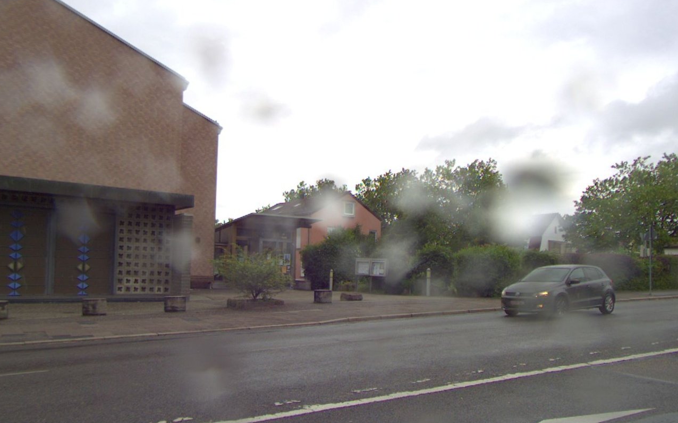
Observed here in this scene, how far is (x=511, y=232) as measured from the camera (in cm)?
4762

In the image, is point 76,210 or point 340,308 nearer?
point 340,308

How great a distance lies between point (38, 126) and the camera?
20939 mm

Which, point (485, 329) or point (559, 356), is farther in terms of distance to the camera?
point (485, 329)

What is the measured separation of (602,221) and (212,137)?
40978 millimetres

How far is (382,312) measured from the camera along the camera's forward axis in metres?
14.6

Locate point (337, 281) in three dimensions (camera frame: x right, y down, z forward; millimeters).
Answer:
(-137, 3716, 28907)

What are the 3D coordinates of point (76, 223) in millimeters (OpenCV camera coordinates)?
(-9562, 404, 18307)

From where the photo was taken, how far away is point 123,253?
19.2 metres

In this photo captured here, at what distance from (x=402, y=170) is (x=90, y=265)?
2558 inches

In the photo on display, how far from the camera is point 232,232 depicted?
28856mm

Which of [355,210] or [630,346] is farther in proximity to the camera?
[355,210]

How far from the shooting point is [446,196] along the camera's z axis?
73604 millimetres

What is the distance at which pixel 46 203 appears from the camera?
17.7m

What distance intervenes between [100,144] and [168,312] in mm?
12532

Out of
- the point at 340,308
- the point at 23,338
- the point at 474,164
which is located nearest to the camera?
the point at 23,338

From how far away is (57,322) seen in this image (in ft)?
36.0

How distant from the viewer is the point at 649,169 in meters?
53.9

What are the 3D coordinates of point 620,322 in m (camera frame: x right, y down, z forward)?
(6.35, 2.45, 12.35)

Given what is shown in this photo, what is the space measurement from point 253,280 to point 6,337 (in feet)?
23.4

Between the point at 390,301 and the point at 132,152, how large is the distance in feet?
45.0

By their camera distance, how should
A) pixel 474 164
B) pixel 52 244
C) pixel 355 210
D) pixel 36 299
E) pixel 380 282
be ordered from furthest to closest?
pixel 474 164
pixel 355 210
pixel 380 282
pixel 52 244
pixel 36 299

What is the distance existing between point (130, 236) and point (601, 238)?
158 ft
